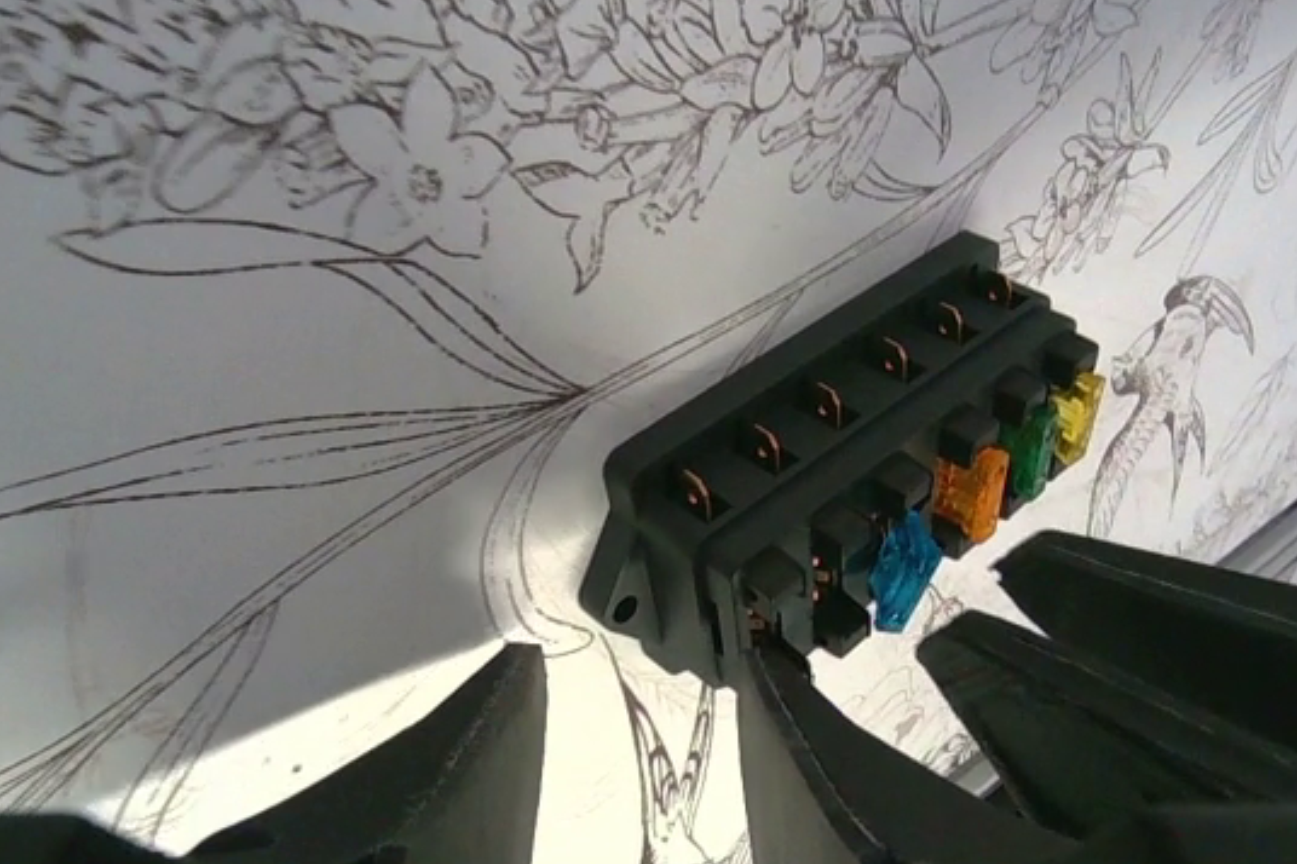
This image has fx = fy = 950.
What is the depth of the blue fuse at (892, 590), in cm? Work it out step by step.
True size ≈ 1.9 cm
Edge pixels: (876, 626), (923, 525)
Apparent size = √((923 - 876)² + (626 - 525)²) = 111 px
Distance from the camera = focal length · true size / apparent size = 950 · 1.9 / 111 = 16.3 cm
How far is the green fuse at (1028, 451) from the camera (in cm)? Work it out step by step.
True size ≈ 1.5 cm
Edge pixels: (1028, 419), (1028, 499)
Apparent size = 499 - 419 = 80 px
Distance from the camera = focal length · true size / apparent size = 950 · 1.5 / 80 = 17.8 cm
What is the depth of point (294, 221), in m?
0.10
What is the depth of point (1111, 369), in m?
0.27
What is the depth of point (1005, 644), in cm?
13.1
